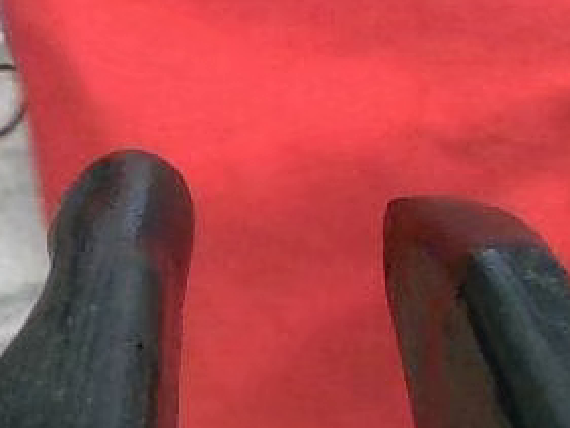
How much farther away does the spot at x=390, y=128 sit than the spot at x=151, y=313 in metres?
0.119 m.

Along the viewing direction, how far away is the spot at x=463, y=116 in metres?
0.181 m.

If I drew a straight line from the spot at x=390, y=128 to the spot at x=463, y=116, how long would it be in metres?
0.017 m.

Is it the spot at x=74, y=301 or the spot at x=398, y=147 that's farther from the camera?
The spot at x=398, y=147.

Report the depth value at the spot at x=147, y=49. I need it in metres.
0.209 m.

